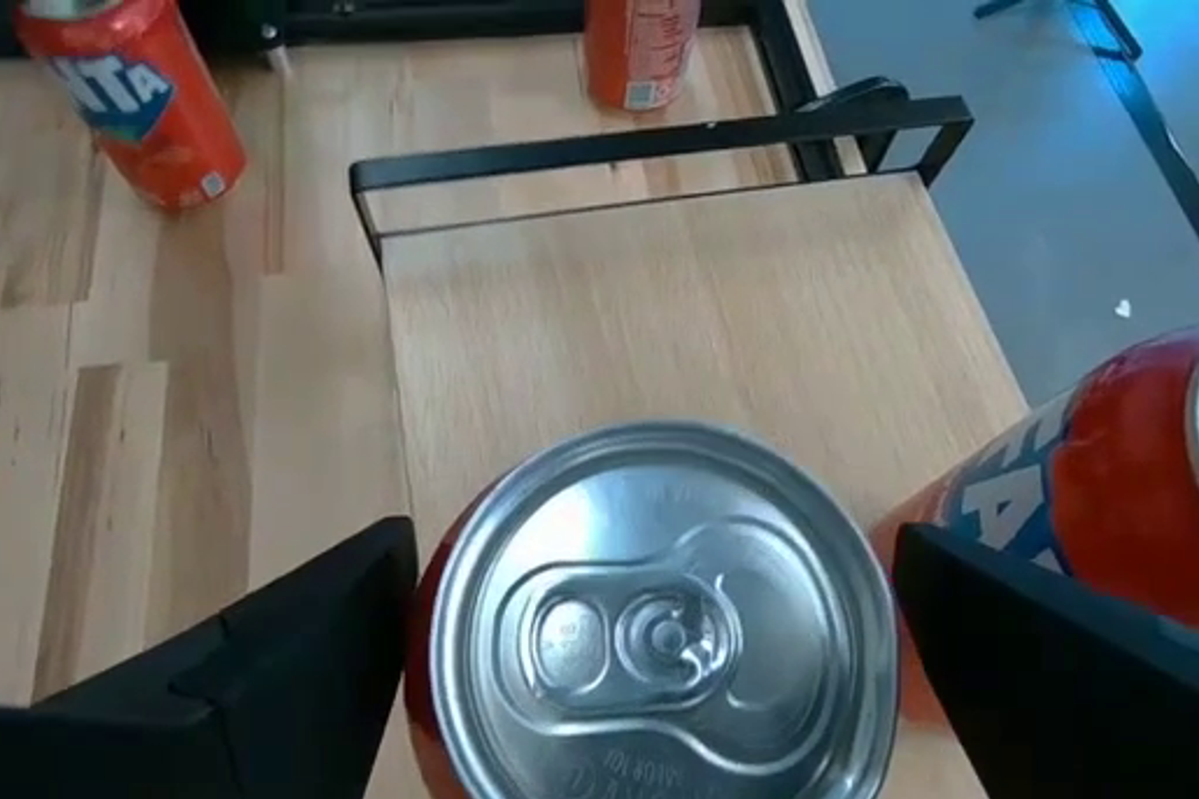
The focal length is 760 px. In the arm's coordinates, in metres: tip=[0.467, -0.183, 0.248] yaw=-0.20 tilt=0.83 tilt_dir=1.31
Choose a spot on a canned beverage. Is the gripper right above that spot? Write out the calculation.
Canned beverage: at (655, 644)
Going straight down, the gripper lands at: (674, 547)
Gap right in the picture: about -0.006 m
Gap up in the picture: about -0.017 m
Picture right, in the arm's axes = (cos(yaw), sin(yaw)) = (cos(-0.20), sin(-0.20)) = (0.980, -0.199)
Picture up, in the arm's axes = (-sin(yaw), cos(yaw)) = (0.199, 0.980)
Move = gap right * picture right + gap up * picture up = -0.006 * (0.980, -0.199) + (-0.017) * (0.199, 0.980) = (-0.009, -0.015) m
Goal = tip + move = (0.467, -0.183) + (-0.009, -0.015) = (0.458, -0.198) m
Distance to move = sqrt((-0.009)^2 + (-0.015)^2) = 0.017 m
Lined up (within 0.02 m)? 0.017 < 0.02, so yes
